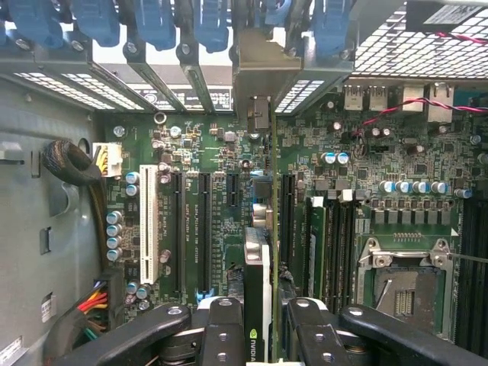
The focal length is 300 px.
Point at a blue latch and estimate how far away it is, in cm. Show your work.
Position in the image: (210, 23)
Edge pixels: (194, 26), (227, 26)
Apparent size = 227 - 194 = 33 px
Actual size ≈ 1.1 cm
Distance = focal length * actual size / apparent size = 300 * 1.1 / 33 = 10.0 cm
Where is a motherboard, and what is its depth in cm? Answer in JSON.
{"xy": [222, 146], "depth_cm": 22.5}
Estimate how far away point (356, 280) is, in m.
0.232
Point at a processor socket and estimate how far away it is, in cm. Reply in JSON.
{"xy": [404, 286], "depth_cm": 23.3}
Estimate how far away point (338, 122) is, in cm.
22.4
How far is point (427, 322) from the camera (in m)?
0.236
